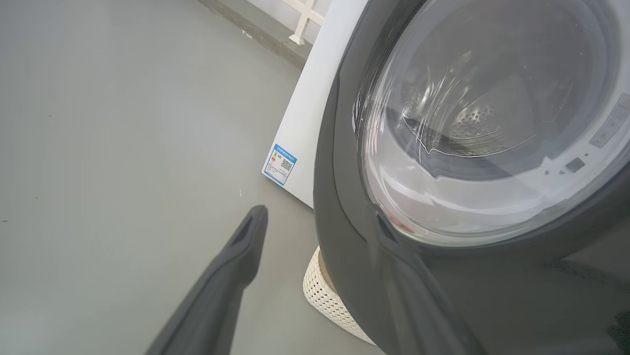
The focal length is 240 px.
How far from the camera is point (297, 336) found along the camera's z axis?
480mm

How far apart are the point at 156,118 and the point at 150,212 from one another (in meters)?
0.32

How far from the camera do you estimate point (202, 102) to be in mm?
838

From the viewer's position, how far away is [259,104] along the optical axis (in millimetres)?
964

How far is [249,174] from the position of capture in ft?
2.36

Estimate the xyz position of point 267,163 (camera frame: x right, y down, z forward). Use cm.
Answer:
(-12.7, -2.3, 67.9)

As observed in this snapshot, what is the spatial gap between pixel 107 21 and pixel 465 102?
129.0 centimetres

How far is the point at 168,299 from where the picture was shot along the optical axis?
1.446ft

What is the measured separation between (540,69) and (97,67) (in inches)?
43.95

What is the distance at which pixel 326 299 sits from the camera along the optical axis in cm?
46.1

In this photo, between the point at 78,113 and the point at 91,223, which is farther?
the point at 78,113

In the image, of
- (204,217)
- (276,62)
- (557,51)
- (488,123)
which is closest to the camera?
(557,51)

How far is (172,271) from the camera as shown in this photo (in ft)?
1.55

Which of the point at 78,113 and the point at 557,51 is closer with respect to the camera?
the point at 557,51

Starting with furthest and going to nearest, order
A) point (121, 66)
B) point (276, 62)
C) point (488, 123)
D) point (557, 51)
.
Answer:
point (276, 62) → point (121, 66) → point (488, 123) → point (557, 51)

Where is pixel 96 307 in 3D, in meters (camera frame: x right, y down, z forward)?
(-0.368, 0.231, 0.392)

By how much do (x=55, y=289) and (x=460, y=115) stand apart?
780 millimetres

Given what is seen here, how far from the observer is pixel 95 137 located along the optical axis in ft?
1.94

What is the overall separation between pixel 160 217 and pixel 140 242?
0.07 meters

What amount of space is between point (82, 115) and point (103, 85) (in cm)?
14.4

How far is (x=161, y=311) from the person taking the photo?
0.42 meters

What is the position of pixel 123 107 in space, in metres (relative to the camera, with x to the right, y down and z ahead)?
(-0.549, -0.188, 0.685)

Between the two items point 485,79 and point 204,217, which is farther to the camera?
point 204,217
